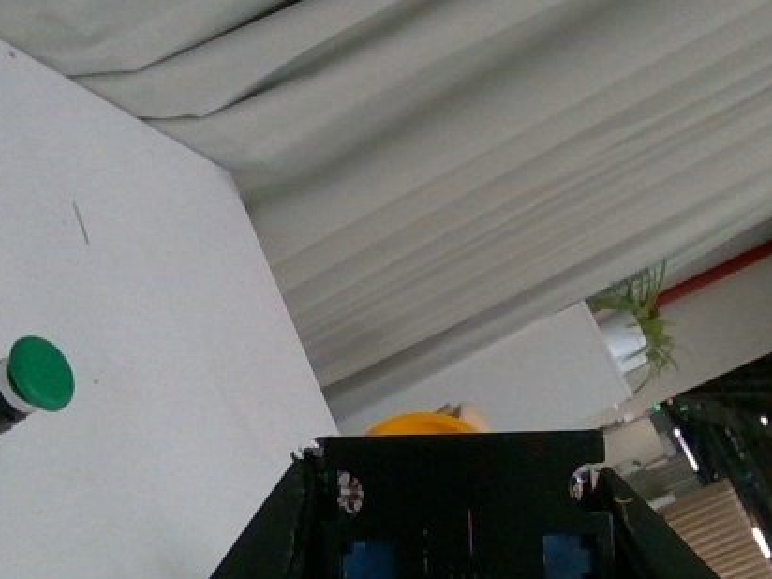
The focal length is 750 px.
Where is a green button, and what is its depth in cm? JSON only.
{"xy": [42, 371], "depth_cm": 35.0}
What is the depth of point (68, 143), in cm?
61.2
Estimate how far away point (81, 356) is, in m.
0.51
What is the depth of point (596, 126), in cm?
110.7
